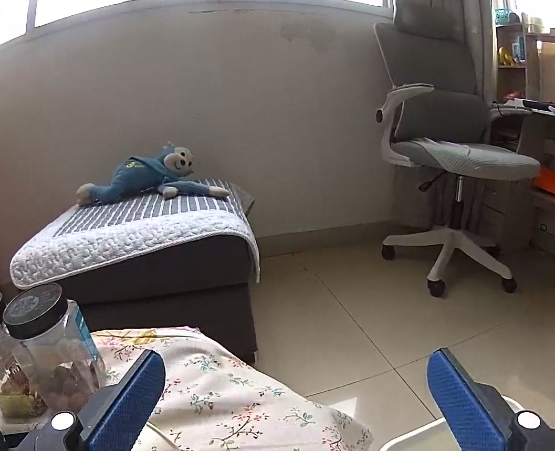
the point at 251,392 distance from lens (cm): 37
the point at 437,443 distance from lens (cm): 29
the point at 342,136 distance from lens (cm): 128
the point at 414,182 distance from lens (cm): 131
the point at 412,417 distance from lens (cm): 56
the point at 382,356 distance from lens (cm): 75
